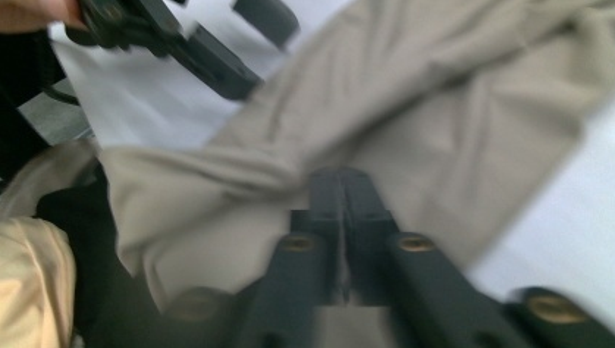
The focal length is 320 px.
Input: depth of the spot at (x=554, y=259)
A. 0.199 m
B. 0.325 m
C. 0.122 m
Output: C
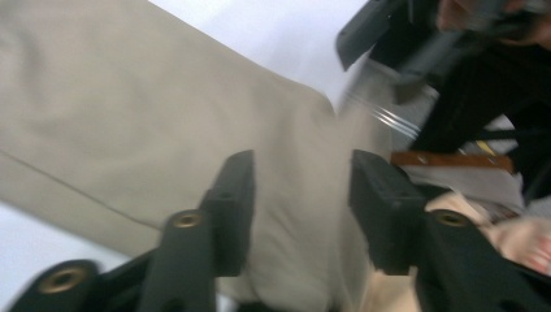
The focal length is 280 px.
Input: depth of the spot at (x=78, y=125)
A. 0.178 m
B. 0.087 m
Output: A
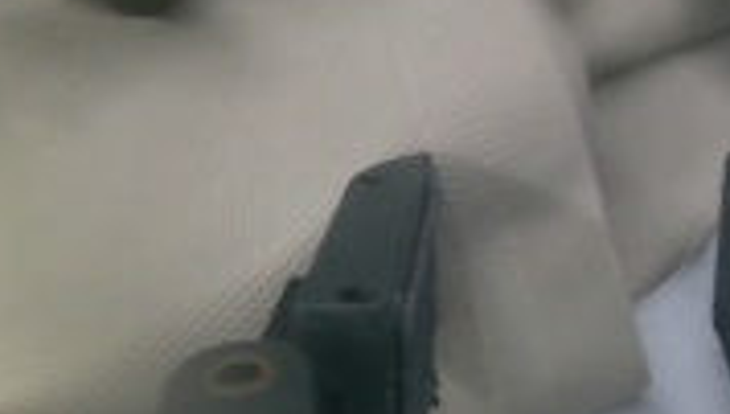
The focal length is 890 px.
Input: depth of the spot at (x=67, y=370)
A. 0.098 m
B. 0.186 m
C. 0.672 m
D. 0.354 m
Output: A
